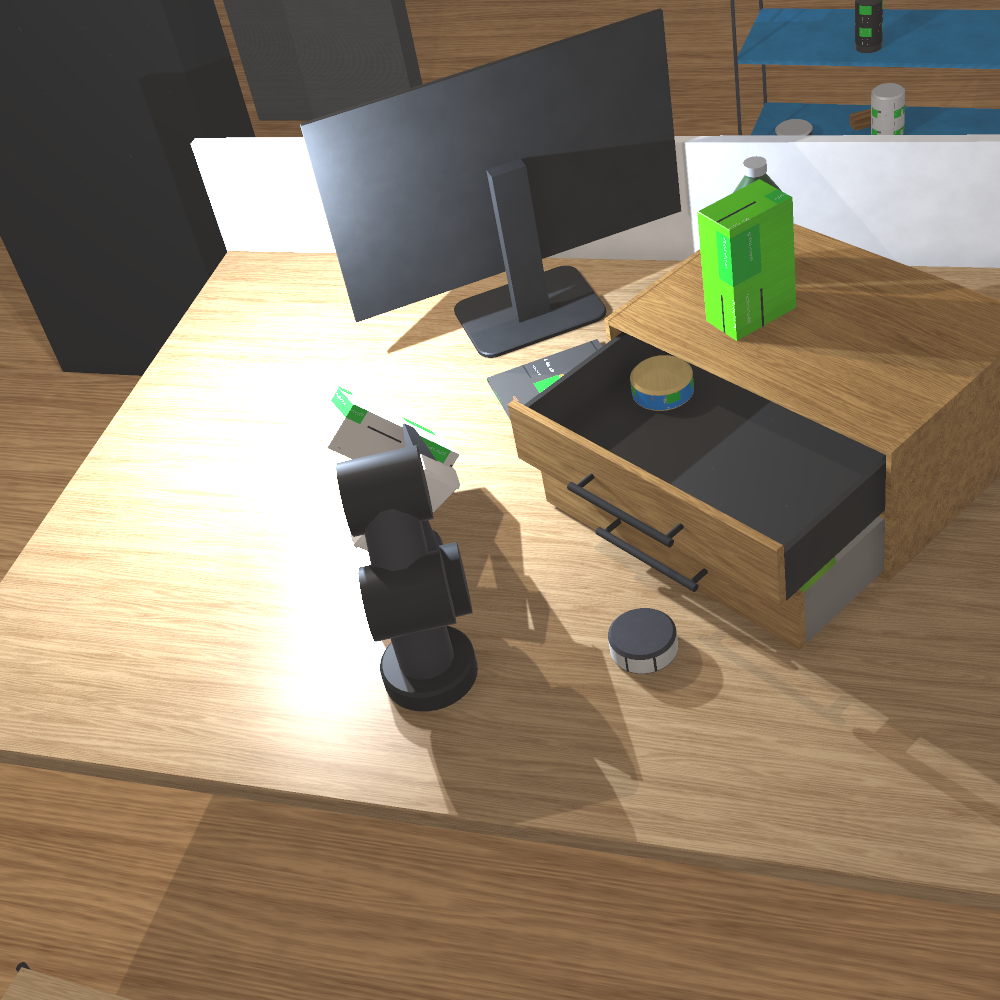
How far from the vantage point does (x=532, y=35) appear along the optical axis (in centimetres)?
516.5

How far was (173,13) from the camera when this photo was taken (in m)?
3.240

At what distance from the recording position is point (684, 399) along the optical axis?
1993mm

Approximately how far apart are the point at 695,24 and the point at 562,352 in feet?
10.187

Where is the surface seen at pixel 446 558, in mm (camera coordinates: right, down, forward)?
(-66, 72, 1809)

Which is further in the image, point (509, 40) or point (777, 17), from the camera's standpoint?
point (509, 40)

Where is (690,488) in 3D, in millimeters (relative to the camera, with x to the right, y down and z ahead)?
(243, -15, 1880)

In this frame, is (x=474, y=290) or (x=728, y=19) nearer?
(x=474, y=290)

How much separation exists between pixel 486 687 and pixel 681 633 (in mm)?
255

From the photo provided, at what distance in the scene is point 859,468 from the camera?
1857 mm

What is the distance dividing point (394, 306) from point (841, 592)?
0.875 meters

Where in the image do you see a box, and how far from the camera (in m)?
(370, 429), 1.973 m

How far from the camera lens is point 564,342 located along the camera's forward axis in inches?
92.11

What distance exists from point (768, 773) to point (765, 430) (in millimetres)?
477

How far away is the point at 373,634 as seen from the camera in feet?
5.725

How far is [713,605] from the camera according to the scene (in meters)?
1.885

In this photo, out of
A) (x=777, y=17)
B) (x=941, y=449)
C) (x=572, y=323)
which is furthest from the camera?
(x=777, y=17)

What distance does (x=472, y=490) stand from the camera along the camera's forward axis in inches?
83.44
